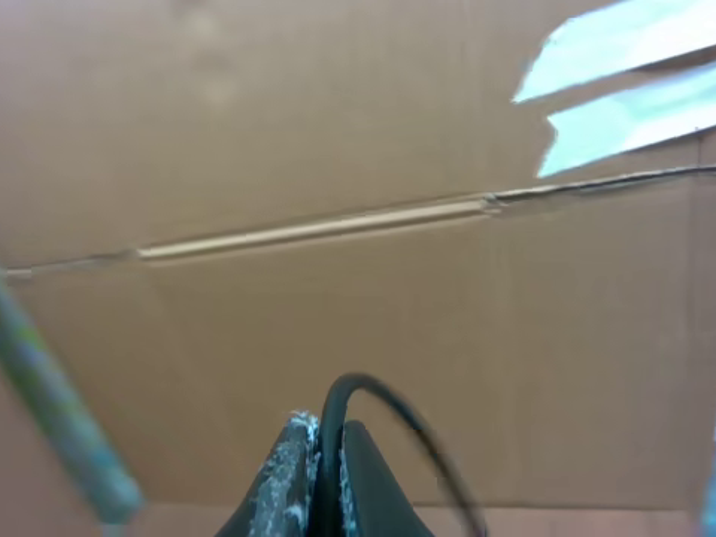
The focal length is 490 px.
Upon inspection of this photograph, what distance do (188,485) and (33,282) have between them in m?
0.388

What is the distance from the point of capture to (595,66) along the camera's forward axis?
358 mm

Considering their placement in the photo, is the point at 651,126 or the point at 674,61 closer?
the point at 674,61

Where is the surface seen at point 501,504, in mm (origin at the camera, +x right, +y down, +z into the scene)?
(188, 309, 639)

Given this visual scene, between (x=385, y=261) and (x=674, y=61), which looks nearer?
(x=674, y=61)

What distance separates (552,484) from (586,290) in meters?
0.287

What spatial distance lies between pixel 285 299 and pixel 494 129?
0.871 feet

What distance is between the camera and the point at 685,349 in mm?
479

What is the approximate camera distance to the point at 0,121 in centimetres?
44.7

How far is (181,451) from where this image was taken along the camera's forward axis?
694 millimetres

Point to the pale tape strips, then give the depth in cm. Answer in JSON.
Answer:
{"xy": [663, 112], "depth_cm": 36.8}

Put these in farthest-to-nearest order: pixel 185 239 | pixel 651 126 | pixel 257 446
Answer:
pixel 257 446 > pixel 185 239 > pixel 651 126

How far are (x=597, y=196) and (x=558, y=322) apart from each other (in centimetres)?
13.5

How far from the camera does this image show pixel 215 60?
39.4cm

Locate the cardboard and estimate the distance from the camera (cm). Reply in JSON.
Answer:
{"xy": [313, 136], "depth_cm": 41.5}

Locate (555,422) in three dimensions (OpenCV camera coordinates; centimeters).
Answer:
(22.3, 17.4, 55.5)

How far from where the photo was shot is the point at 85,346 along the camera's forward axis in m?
0.601

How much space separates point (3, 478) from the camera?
0.573 metres

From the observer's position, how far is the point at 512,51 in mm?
362
